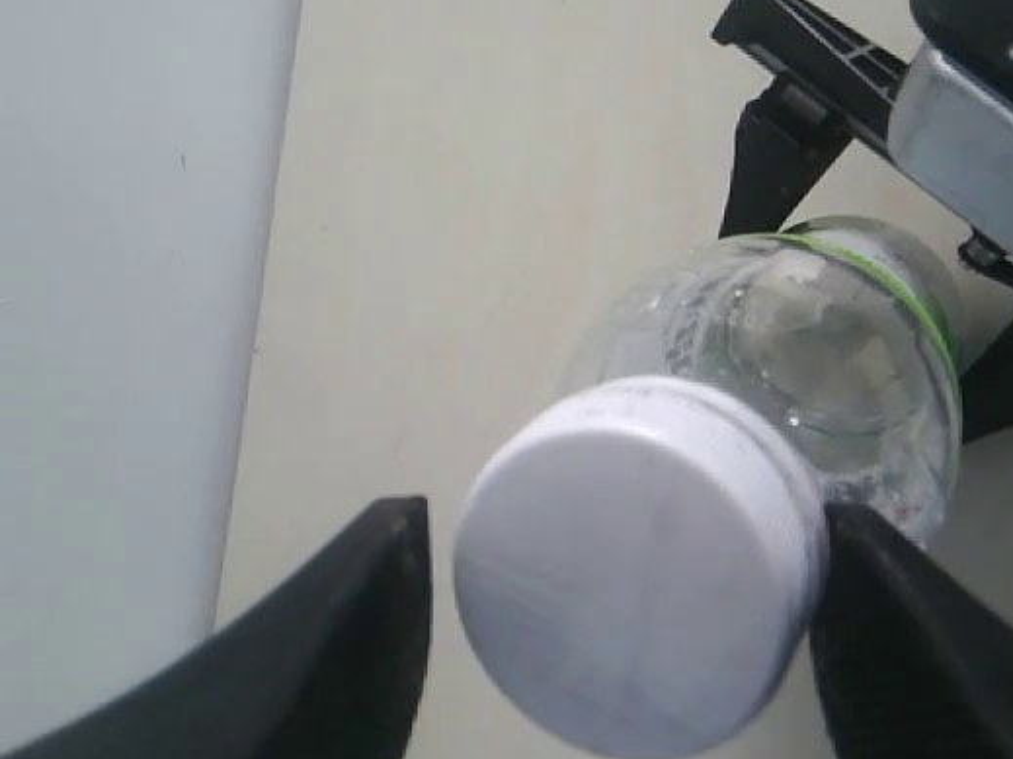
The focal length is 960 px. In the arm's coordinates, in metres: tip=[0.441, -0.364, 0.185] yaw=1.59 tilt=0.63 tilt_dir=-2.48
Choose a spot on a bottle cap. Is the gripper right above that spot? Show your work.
Bottle cap: at (645, 617)
Where the gripper would land: (633, 571)
Gap right in the image ≈ 0.008 m
Gap up in the image ≈ -0.002 m
Image right, in the arm's axes = (cos(yaw), sin(yaw)) = (cos(1.59), sin(1.59)) = (-0.019, 1.000)
Image up, in the arm's axes = (-sin(yaw), cos(yaw)) = (-1.000, -0.019)
Move = gap right × image right + gap up × image up = 0.008 × (-0.019, 1.000) + (-0.002) × (-1.000, -0.019) = (0.002, 0.008) m
New position = tip + move = (0.441, -0.364) + (0.002, 0.008) = (0.443, -0.356) m
Length of the move = √(0.002² + 0.008²) = 0.008 m
Lined up (within 0.02 m)? 0.008 < 0.02, so yes
